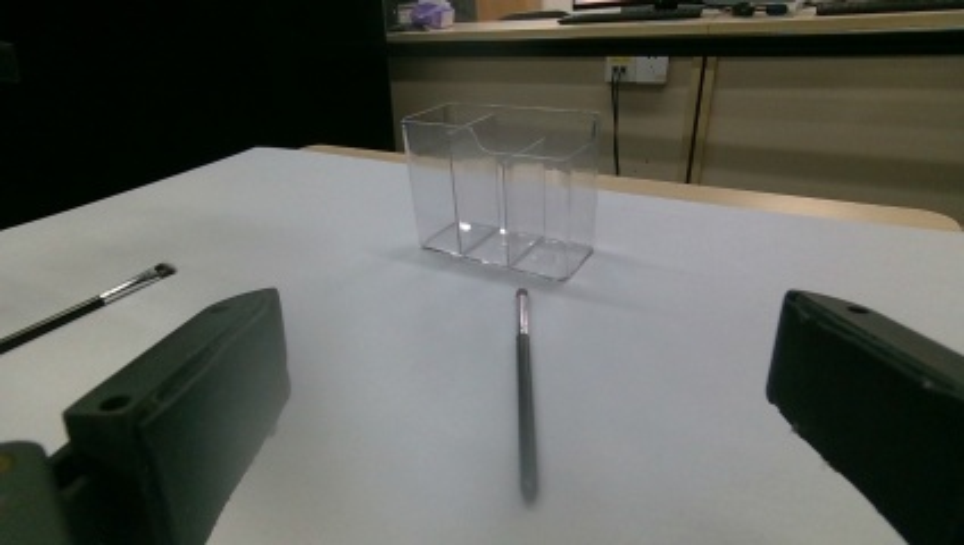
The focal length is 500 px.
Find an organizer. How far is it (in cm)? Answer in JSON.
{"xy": [501, 157], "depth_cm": 31.0}
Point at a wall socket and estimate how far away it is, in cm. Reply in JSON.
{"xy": [644, 69], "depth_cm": 139.5}
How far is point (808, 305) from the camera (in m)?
0.080
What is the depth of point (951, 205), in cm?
121.7
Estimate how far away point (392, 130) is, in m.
1.500
